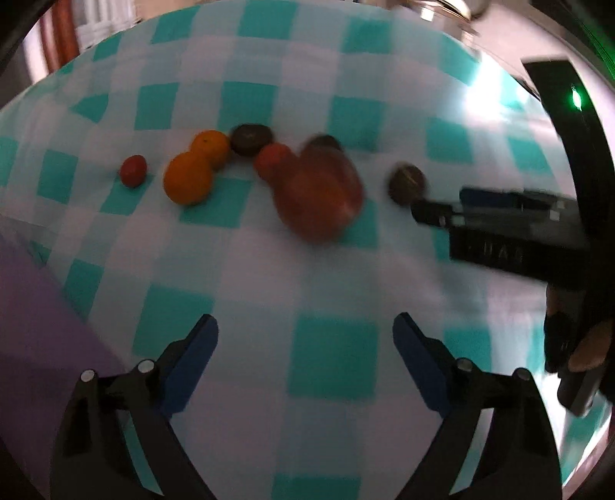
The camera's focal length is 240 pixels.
[request] which is deeper the lone dark fruit near <406, 184> or the teal-and-white checked cloth near <268, 277>
[reply] The lone dark fruit
[request] The large red apple near <318, 192>: how wide? No need to be exact. Write numbers in words.
[reply] Fifty-eight millimetres
